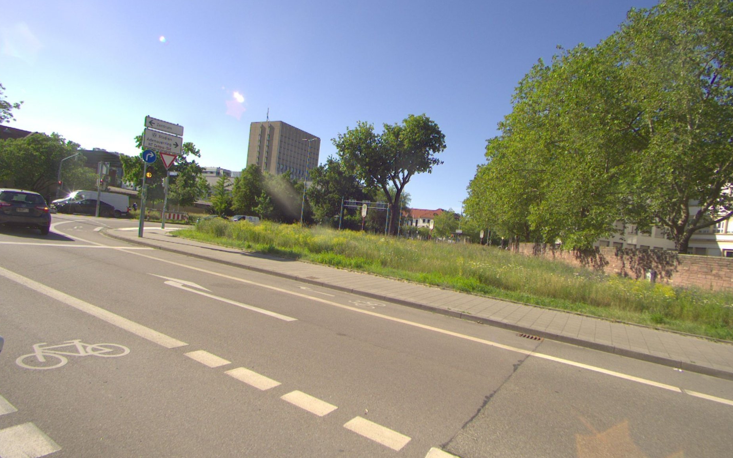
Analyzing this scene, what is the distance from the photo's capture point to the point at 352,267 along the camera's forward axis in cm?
1419

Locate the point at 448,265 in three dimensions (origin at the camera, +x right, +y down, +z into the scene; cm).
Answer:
(307, 131, 1460)

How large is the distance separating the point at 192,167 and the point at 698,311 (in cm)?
6166

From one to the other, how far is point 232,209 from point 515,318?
71280mm

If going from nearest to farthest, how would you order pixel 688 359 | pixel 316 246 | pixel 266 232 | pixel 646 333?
1. pixel 688 359
2. pixel 646 333
3. pixel 316 246
4. pixel 266 232

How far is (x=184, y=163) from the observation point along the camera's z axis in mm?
62205

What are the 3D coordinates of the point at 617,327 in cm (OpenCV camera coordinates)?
(593, 224, 908)

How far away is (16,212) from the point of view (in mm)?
13702

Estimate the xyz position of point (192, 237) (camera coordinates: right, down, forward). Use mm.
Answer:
(-8464, 431, 19069)

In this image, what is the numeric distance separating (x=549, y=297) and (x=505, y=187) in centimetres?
2784

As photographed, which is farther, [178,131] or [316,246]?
[178,131]

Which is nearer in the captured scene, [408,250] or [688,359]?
[688,359]

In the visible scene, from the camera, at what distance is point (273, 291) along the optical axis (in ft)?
30.1

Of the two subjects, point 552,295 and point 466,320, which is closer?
point 466,320

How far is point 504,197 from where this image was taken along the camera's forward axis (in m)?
40.2

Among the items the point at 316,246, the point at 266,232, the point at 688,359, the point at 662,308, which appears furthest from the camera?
the point at 266,232

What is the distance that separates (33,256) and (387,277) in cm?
966

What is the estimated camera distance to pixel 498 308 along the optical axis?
32.9 ft

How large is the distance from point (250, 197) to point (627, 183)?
62012mm

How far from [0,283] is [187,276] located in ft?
12.1

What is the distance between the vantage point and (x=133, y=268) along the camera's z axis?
984 cm

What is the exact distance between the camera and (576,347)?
7.46 meters

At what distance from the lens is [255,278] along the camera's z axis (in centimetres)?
1096
